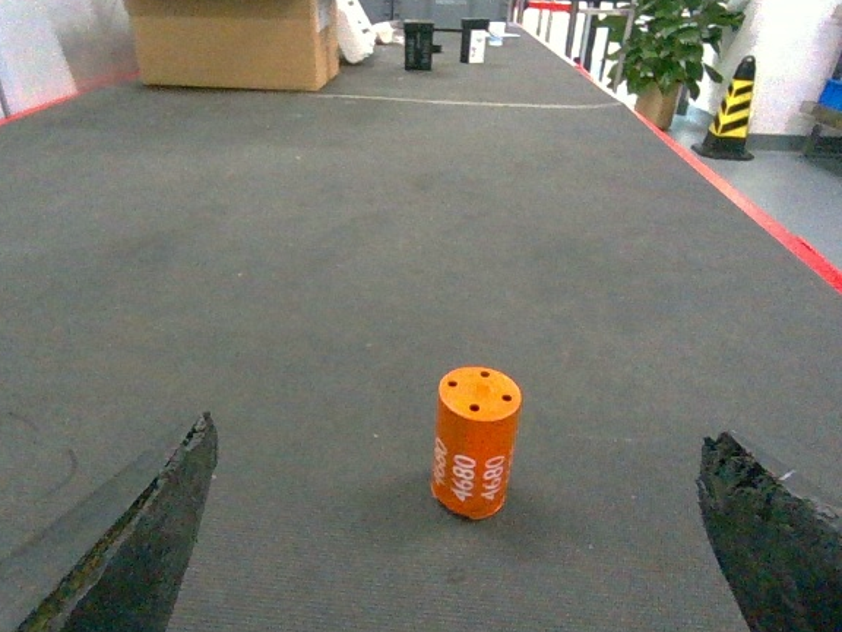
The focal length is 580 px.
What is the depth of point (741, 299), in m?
0.581
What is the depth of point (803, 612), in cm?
7.5
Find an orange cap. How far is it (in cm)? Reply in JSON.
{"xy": [474, 439], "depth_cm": 30.7}
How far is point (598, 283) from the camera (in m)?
0.606
